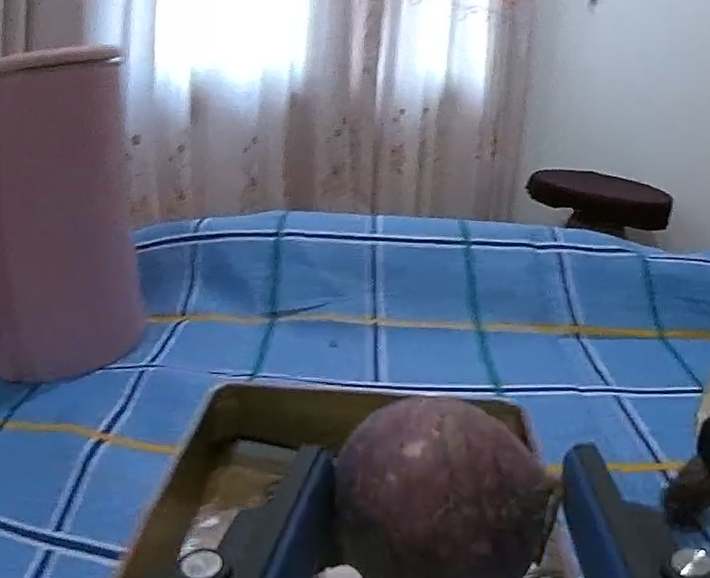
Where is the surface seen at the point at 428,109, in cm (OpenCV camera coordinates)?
(24.5, -63.7, 187.1)

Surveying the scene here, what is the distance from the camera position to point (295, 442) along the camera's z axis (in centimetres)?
26.8

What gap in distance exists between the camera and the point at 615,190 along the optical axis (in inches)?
78.13

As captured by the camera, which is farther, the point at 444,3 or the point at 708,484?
the point at 444,3

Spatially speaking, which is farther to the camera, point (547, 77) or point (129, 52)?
point (547, 77)

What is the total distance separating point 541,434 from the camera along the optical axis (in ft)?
0.953

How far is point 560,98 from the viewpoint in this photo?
237.8cm

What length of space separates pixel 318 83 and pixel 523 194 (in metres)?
1.441

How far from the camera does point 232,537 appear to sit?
3.45 inches

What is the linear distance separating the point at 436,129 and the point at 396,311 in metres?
1.704

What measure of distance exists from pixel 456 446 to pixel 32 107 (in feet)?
1.039

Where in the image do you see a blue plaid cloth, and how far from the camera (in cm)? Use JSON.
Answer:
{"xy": [428, 289], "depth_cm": 42.7}

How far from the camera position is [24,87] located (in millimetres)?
274

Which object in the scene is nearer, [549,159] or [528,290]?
[528,290]

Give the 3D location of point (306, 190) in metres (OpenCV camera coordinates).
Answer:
(-0.133, -0.262, 1.464)

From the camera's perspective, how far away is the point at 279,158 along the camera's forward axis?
1.361 m

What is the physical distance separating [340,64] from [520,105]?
128.3 centimetres

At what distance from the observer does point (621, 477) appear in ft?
0.824
